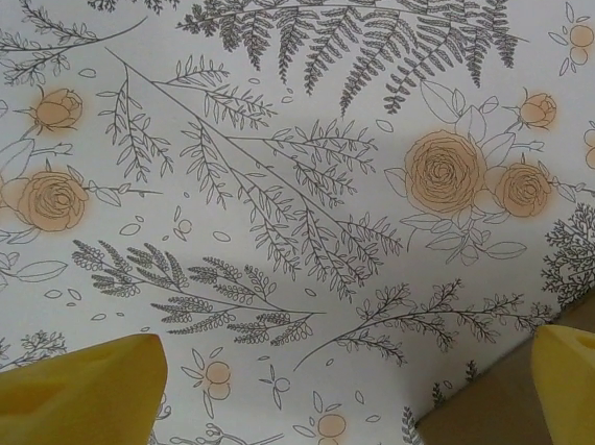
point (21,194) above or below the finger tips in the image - above
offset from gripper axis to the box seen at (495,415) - 6 centimetres right, then 8 centimetres down
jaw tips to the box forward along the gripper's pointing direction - 4 centimetres
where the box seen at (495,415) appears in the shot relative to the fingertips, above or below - below
